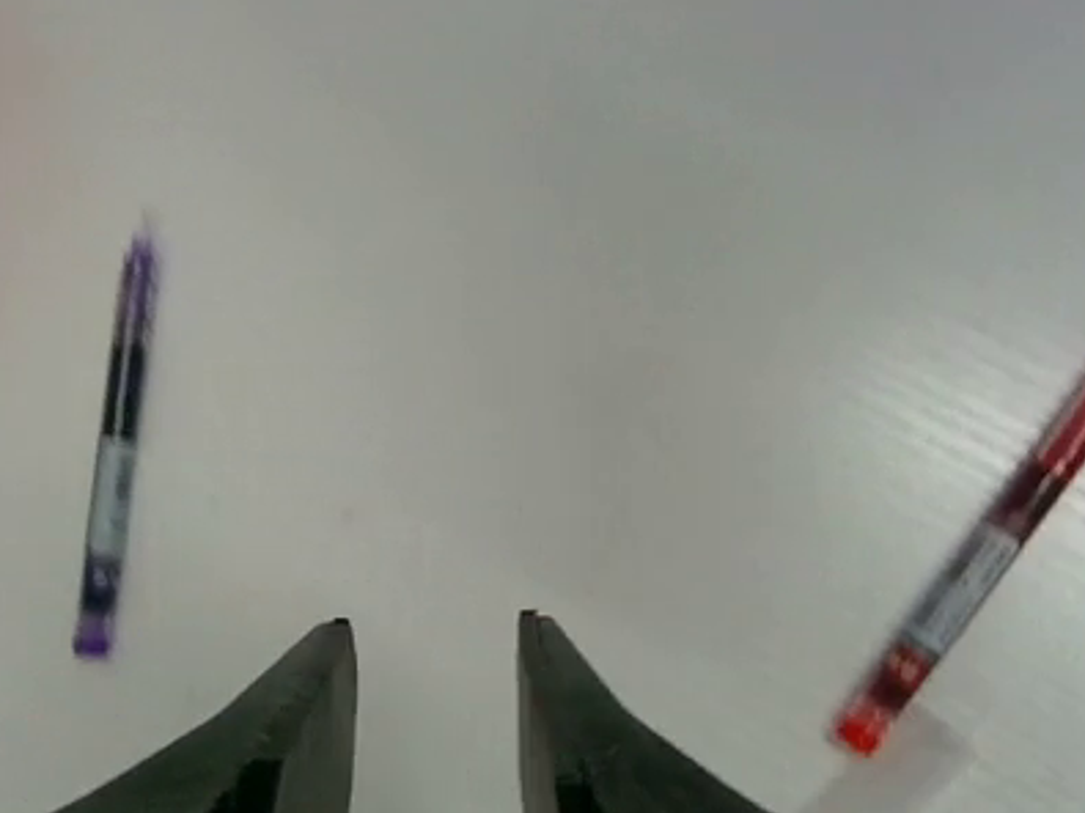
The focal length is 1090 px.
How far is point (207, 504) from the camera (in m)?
0.291
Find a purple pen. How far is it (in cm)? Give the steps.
Position in the image: (133, 317)
Edges: (91, 658), (143, 233)
Size in the image = √((143 - 91)² + (658 - 233)²) = 428 px
Actual size ≈ 11.8 cm
Distance = focal length × actual size / size in the image = 1090 × 11.8 / 428 = 30.1 cm
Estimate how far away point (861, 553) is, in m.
0.252
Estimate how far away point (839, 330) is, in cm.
25.7
